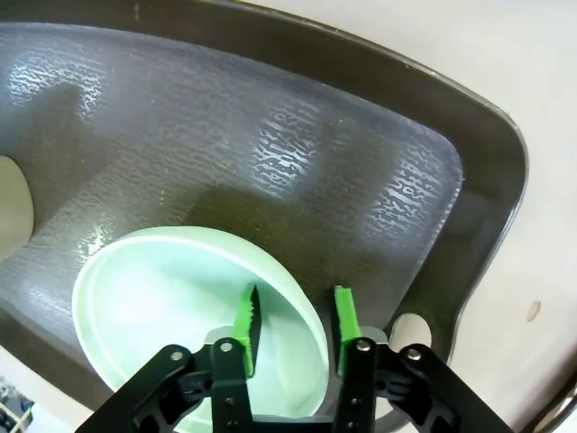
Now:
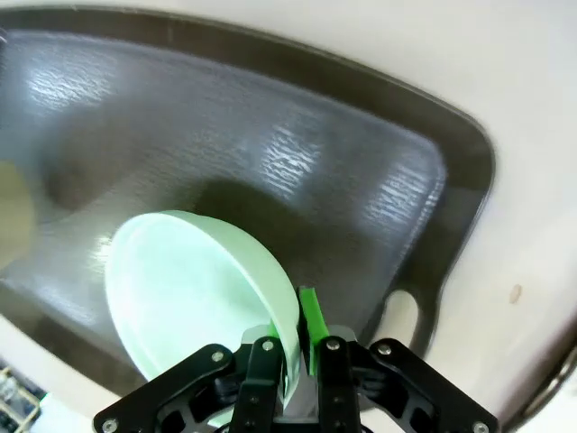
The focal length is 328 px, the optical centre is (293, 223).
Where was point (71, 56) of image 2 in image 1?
[34, 45]
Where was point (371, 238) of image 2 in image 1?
[377, 253]
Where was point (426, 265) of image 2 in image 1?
[442, 285]
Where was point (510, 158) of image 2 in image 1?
[538, 159]
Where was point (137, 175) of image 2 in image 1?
[104, 179]
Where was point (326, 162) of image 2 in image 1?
[324, 163]
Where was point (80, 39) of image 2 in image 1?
[44, 25]
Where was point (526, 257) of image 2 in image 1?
[549, 270]
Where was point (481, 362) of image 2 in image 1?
[493, 381]
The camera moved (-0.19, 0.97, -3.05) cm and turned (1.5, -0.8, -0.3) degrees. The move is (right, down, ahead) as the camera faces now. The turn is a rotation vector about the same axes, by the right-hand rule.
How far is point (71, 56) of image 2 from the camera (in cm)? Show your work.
Match in image 1: (34, 45)
Lens distortion: too large to triangulate
Depth by eye: about 16.6 cm
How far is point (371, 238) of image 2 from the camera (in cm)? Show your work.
Match in image 1: (377, 253)
Lens distortion: small
With the camera's turn undone = (377, 253) rotated by (-1.5, 0.8, 0.3) degrees = (382, 262)
Shift in y = 262 - 238 = 24 px
Pixels from centre = 262 - 223 = 39 px
Depth = (focal length * move down - pixels from centre * move ahead) / shift = (328 * 0.97 - 39 * (-3.05)) / 24 = (318.16 - (-118.95)) / 24 = 437.11 / 24 = 18.2 cm
